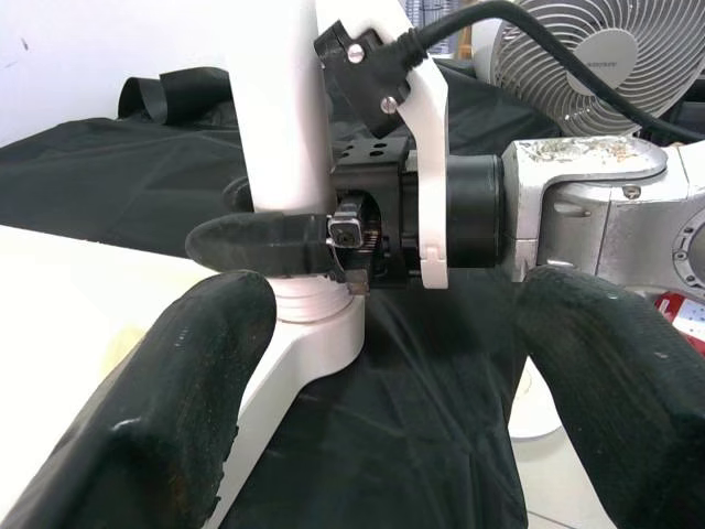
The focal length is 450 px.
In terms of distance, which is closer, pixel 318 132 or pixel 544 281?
pixel 544 281

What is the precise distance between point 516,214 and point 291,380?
123 mm

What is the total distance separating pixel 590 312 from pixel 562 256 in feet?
0.32

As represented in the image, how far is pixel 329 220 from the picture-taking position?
0.543 ft

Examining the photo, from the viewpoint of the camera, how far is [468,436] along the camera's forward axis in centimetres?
19.7

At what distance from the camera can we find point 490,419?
202mm

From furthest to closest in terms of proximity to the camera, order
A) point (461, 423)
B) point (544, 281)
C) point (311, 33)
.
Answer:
point (461, 423)
point (311, 33)
point (544, 281)

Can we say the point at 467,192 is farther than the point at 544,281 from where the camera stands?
Yes

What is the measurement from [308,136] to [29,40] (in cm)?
58.9

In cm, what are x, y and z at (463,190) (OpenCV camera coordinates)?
(4.2, -3.0, 16.9)

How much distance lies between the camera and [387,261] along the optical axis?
18.2 cm

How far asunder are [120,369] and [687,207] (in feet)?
0.54

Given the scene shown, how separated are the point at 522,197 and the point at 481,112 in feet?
1.29

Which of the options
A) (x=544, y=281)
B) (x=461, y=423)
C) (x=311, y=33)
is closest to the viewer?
(x=544, y=281)

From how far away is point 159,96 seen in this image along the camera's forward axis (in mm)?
541

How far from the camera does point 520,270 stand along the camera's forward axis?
171 mm

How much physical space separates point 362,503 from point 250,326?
0.13m

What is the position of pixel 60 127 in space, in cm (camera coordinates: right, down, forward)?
(-34.5, -16.9, 52.7)

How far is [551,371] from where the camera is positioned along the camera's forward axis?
3.38 inches

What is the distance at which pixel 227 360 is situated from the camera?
0.250ft

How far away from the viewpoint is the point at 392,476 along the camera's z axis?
0.619 feet

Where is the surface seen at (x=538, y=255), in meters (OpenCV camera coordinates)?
(0.070, -0.006, 0.168)

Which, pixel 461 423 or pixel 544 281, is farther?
pixel 461 423
